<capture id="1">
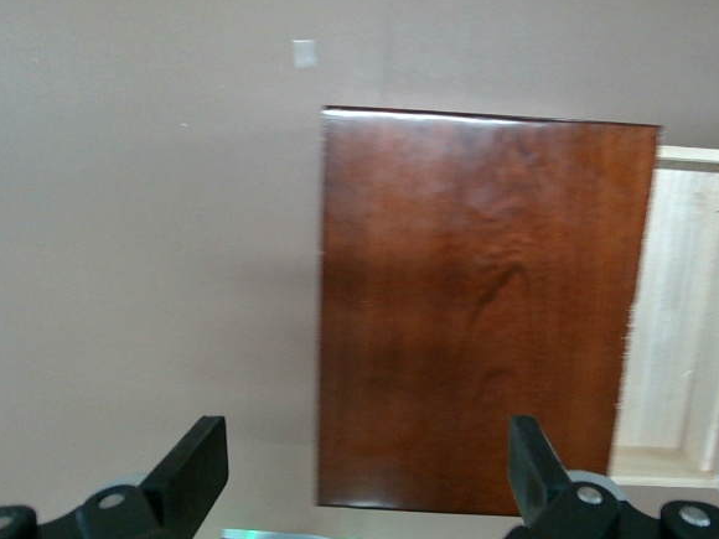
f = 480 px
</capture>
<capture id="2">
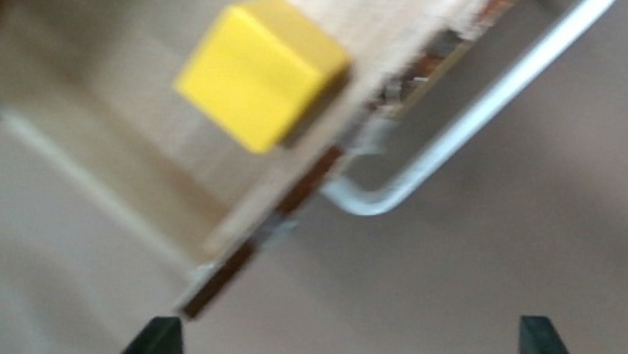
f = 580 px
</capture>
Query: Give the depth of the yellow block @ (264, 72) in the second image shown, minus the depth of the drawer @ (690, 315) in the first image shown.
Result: -23.8 centimeters
